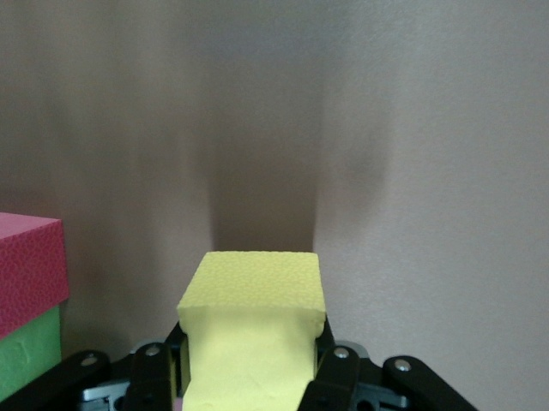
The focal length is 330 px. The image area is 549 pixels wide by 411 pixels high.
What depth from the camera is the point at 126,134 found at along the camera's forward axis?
0.673 ft

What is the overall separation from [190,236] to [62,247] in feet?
0.310

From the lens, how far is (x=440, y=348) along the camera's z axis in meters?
0.203

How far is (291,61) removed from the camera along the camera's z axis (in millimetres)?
181

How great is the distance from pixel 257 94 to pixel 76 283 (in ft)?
0.603

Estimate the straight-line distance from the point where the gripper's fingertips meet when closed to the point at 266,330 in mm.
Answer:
40

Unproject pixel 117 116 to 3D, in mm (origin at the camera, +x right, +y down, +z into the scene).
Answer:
(-98, -57, 203)

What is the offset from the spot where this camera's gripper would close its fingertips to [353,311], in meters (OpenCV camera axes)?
(0.058, 0.002, 0.043)

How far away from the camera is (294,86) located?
184mm

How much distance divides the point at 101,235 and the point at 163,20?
14.1 centimetres

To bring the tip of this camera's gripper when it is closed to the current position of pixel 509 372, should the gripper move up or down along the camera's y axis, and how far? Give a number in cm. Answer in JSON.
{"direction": "down", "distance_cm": 3.7}

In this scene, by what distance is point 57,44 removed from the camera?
199 millimetres

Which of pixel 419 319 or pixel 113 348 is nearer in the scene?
pixel 419 319

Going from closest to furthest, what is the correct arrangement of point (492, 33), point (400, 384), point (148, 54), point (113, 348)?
point (400, 384) → point (492, 33) → point (148, 54) → point (113, 348)

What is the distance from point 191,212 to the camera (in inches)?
8.25

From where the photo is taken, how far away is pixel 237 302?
12.7cm

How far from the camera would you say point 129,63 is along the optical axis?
195 mm

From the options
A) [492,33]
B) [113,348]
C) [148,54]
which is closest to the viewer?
[492,33]

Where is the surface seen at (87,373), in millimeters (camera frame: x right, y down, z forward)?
(-58, 51, 101)

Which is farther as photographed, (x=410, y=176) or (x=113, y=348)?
(x=113, y=348)

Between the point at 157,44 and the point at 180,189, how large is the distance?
8.5 cm

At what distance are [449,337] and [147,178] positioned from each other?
211 mm

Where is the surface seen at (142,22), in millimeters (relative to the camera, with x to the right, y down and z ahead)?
(-77, -107, 189)

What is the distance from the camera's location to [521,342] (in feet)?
0.639

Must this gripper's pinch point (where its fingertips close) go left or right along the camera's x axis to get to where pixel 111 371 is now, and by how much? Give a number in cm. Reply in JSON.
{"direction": "left", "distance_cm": 4.5}

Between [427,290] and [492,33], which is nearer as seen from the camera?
[492,33]

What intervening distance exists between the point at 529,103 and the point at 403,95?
6.2cm
